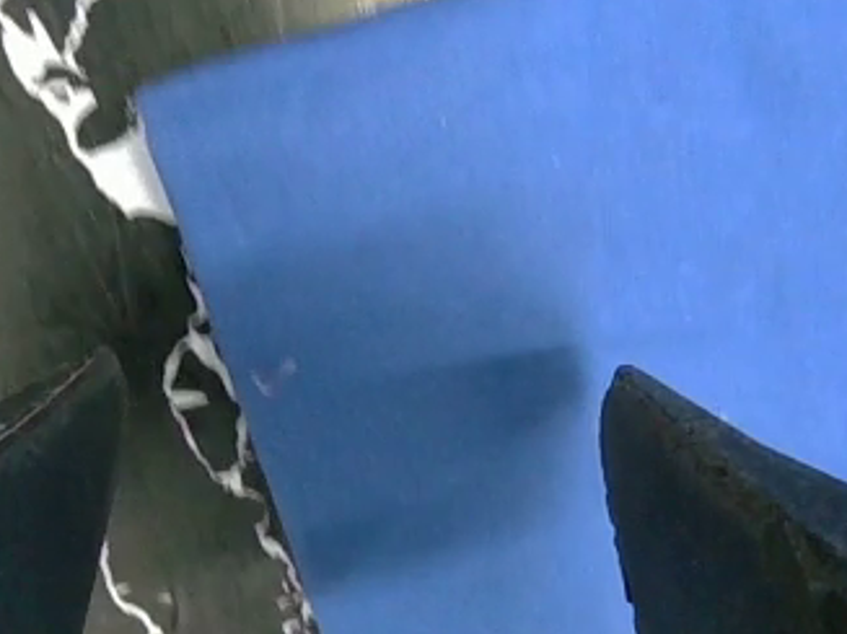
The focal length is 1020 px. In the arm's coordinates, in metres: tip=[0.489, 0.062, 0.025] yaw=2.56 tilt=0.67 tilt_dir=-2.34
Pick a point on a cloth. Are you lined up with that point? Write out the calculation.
Cloth: pixel (843, 153)
Going straight down, the gripper lands at: (348, 369)
Gap right in the picture ≈ 0.077 m
Gap up in the picture ≈ 0.033 m
Picture right, in the arm's axes = (cos(yaw), sin(yaw)) = (cos(2.56), sin(2.56)) = (-0.836, 0.549)
Picture up, in the arm's axes = (-sin(yaw), cos(yaw)) = (-0.549, -0.836)
Move = gap right × picture right + gap up × picture up = 0.077 × (-0.836, 0.549) + 0.033 × (-0.549, -0.836) = (-0.082, 0.015) m
New position = tip + move = (0.489, 0.062) + (-0.082, 0.015) = (0.407, 0.077) m
Distance to move = √((-0.082)² + 0.015²) = 0.083 m
Lined up (within 0.02 m)? 0.083 ≥ 0.02, so no
